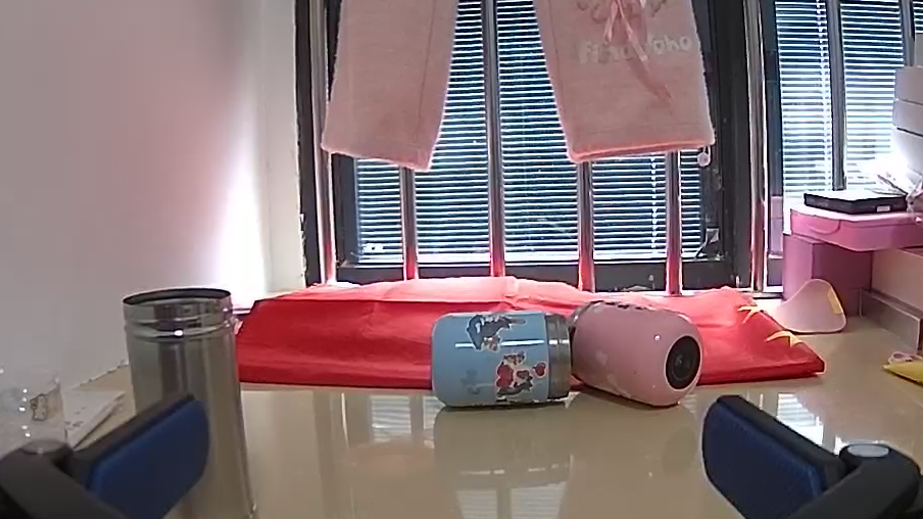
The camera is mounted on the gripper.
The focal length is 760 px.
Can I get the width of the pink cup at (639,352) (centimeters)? 8.2 centimeters.
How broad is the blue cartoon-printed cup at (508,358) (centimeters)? 8.1 centimeters.
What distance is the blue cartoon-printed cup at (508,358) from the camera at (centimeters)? 63.9 centimeters.
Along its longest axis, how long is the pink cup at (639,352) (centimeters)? 11.9 centimeters.
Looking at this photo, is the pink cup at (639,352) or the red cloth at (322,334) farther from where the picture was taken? The red cloth.
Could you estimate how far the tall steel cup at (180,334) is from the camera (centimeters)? 38.6 centimeters.
